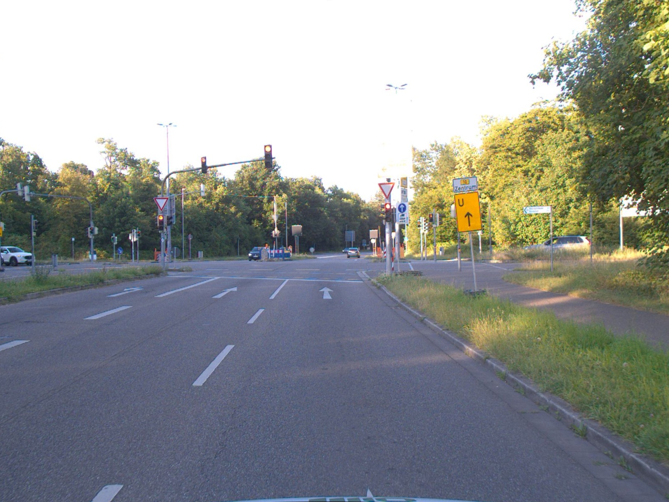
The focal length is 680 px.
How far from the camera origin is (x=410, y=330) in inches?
484

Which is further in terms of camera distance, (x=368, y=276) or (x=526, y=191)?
(x=526, y=191)

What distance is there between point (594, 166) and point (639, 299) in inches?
180

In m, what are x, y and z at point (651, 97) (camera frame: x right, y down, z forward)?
(7.48, -3.46, 16.01)

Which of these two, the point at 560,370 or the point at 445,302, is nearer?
the point at 560,370

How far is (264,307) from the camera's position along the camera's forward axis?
16.5 meters

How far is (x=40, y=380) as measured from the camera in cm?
760

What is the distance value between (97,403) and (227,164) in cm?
2974

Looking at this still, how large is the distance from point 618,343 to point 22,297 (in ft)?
49.3

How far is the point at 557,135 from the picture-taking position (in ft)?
233

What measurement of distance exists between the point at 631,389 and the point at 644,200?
13563 millimetres

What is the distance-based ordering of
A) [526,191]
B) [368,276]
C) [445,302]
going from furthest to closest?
[526,191] > [368,276] > [445,302]

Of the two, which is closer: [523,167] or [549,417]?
[549,417]

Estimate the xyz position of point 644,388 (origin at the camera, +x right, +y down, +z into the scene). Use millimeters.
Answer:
(2755, 1160, 6046)

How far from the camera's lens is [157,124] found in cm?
7349

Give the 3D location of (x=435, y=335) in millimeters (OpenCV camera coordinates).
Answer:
(1756, 1394, 11775)

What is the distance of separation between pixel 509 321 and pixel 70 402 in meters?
7.32

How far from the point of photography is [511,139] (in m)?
78.2

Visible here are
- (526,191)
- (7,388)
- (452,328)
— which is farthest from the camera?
(526,191)

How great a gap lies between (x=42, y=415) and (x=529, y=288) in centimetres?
1620

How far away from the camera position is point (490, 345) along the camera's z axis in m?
9.37

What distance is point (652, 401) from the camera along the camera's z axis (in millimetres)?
5663

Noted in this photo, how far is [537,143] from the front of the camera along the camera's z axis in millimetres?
73411
